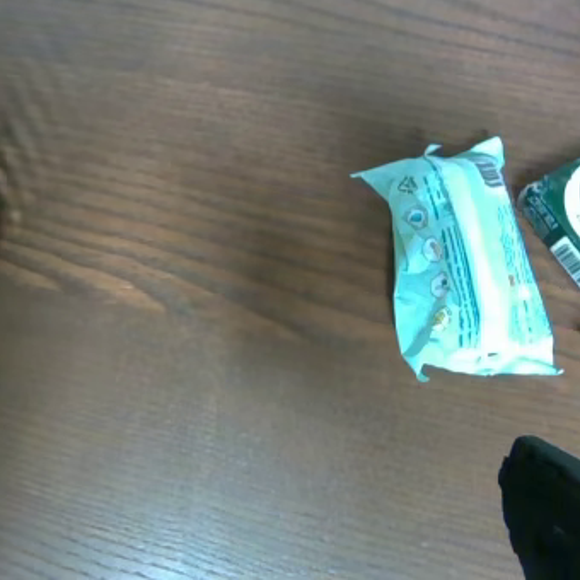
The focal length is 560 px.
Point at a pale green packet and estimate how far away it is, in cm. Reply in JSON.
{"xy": [473, 330], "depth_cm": 24.7}
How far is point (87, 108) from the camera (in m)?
0.34
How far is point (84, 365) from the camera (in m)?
0.29
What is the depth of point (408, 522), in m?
0.26
